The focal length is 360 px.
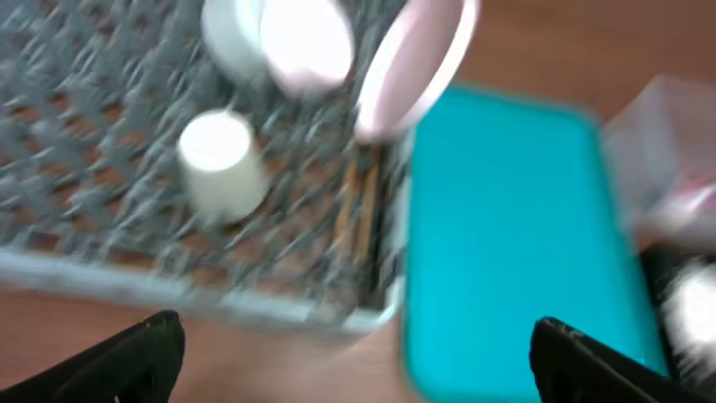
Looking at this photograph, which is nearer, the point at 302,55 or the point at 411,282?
the point at 302,55

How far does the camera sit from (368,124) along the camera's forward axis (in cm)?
41.2

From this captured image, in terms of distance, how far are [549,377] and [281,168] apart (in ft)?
1.252

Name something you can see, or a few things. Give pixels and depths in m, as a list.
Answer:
- rack (68, 146): 0.382 m
- cup (219, 174): 0.301 m
- teal tray (502, 246): 0.454 m

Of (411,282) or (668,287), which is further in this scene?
(668,287)

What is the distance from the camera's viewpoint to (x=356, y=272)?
15.35 inches

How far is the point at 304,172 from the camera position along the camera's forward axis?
43.4 cm

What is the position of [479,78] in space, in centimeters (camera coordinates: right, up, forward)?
(18.9, 19.4, 56.7)

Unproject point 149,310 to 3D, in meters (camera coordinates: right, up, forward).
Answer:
(-0.202, -0.104, 0.349)

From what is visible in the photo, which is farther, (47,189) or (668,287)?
(668,287)

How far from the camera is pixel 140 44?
1.450 ft

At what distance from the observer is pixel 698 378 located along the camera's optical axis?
17.29 inches

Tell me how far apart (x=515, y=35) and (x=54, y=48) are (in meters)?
0.671

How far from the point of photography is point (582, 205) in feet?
1.662

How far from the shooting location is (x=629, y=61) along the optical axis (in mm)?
665

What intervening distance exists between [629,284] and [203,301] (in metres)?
0.513

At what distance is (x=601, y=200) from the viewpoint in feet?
1.695

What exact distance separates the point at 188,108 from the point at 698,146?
2.506ft
